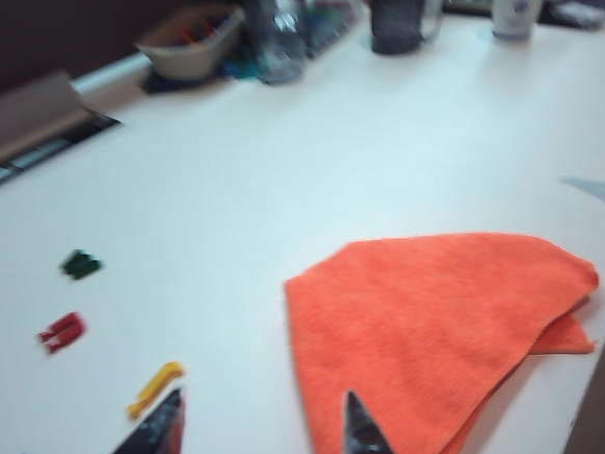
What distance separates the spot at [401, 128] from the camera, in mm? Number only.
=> 527
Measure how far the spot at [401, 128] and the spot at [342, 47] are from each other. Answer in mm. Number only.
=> 260
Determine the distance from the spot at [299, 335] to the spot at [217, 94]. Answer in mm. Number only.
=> 434
